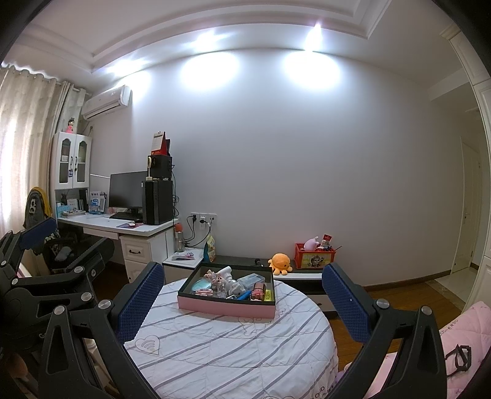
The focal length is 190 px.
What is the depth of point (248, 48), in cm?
147.5
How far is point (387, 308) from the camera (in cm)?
6.0
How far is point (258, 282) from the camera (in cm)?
59.1
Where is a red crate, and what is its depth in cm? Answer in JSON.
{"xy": [315, 259], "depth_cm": 142.8}
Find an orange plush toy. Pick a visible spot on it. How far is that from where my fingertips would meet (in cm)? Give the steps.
Where the fingertips would meet: pixel (243, 262), depth ≈ 12.9 cm
Orange plush toy: pixel (281, 262), depth ≈ 138.4 cm
Ahead = object depth − fingertip depth = 138.4 − 12.9 = 125.5 cm
Right of the fingertips ≈ 30.2 cm
Down from the fingertips ≈ 36.3 cm
Total distance = √(ahead² + right² + down²) = √(125.5² + 30.2² + 36.3²) = 134.1 cm
